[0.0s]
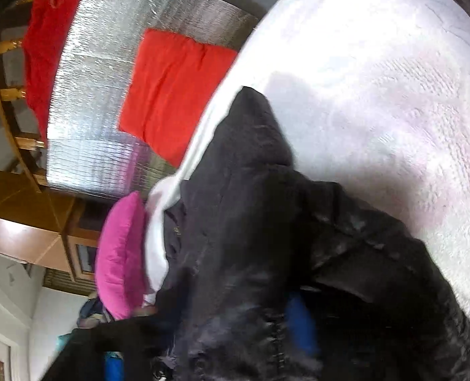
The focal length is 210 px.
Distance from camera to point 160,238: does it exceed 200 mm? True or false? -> true
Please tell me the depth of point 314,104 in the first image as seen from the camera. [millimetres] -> 170 mm
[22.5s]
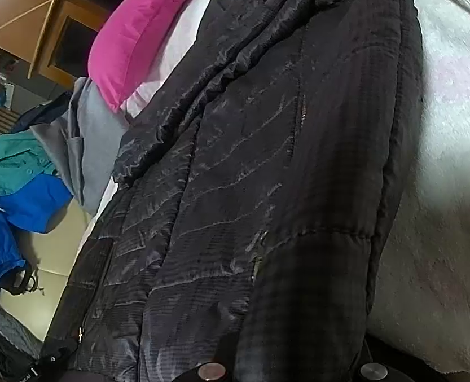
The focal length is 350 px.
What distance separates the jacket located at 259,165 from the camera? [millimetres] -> 235 mm
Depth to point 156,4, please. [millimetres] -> 666 mm
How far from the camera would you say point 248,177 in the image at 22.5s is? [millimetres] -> 241 mm
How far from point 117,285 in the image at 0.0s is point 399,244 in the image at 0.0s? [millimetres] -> 587 mm
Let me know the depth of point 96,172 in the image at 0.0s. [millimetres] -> 790 mm
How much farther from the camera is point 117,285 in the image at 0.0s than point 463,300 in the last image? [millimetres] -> 333 mm
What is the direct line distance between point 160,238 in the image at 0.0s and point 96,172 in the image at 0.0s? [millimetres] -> 578 mm
